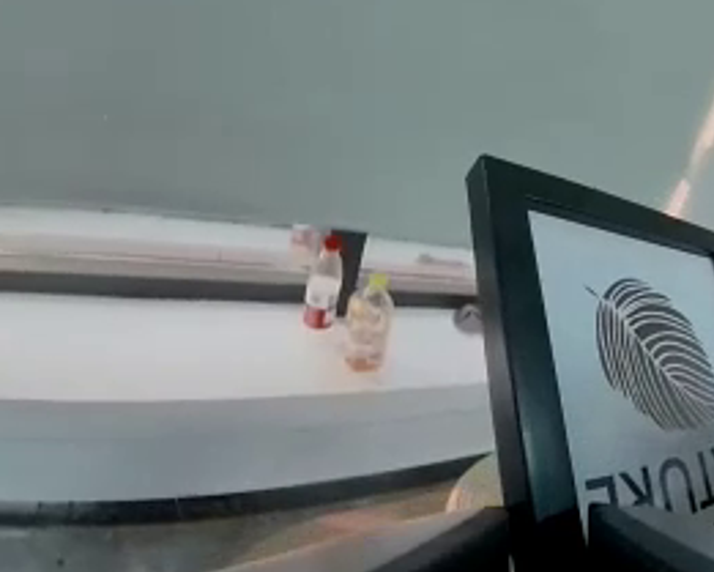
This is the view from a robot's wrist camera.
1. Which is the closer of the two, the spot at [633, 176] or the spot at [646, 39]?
The spot at [646, 39], by the look of it.
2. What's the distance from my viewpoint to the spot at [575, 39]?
Looks like 0.813 meters.
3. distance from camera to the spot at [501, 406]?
Approximately 0.115 meters.
